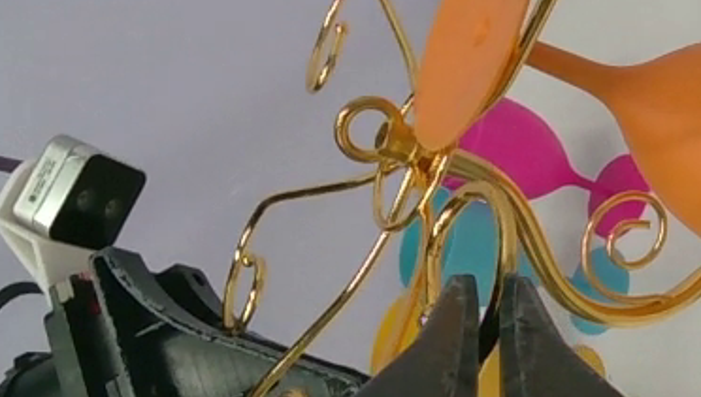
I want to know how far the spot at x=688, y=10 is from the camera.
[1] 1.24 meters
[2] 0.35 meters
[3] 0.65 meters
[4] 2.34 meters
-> [3] 0.65 meters
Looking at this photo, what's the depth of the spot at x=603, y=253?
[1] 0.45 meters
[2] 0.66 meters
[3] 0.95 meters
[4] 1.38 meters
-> [2] 0.66 meters
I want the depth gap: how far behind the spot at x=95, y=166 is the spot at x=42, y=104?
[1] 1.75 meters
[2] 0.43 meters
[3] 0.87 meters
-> [2] 0.43 meters
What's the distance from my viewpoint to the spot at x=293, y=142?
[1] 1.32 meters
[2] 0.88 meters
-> [2] 0.88 meters
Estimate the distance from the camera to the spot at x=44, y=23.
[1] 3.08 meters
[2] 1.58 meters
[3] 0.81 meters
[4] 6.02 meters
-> [3] 0.81 meters
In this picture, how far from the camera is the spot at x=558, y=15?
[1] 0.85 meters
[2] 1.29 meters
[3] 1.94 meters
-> [1] 0.85 meters
